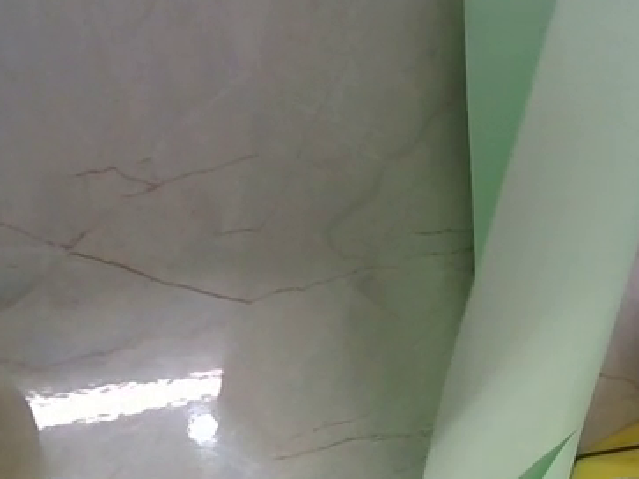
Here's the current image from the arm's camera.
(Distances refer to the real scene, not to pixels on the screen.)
### Based on this photo, what's the distance between the point at 85,164 and the point at 22,257?
0.6 inches.

### Who is nearer to the camera, the point at 22,257 or the point at 507,312?
a. the point at 507,312 b. the point at 22,257
b. the point at 22,257

### Depth of the point at 386,404 from the viewer?
a. 10.8 inches b. 21.6 inches c. 5.4 inches d. 43.2 inches
c. 5.4 inches

### Is it the point at 85,164 or the point at 488,279 that's closer to the camera?
a. the point at 85,164 b. the point at 488,279
a. the point at 85,164

### I'd like the distance from the camera to the point at 187,279.
a. 8.5 inches b. 4.2 inches
b. 4.2 inches

### What depth would a depth sensor at the camera report for the point at 81,331?
a. 3.9 inches b. 7.2 inches
a. 3.9 inches

